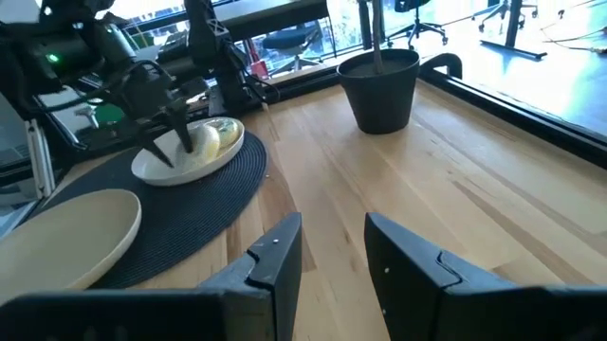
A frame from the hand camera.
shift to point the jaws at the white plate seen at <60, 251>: Left: 32 centimetres; down: 17 centimetres.
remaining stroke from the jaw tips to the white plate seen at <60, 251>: 23 centimetres.
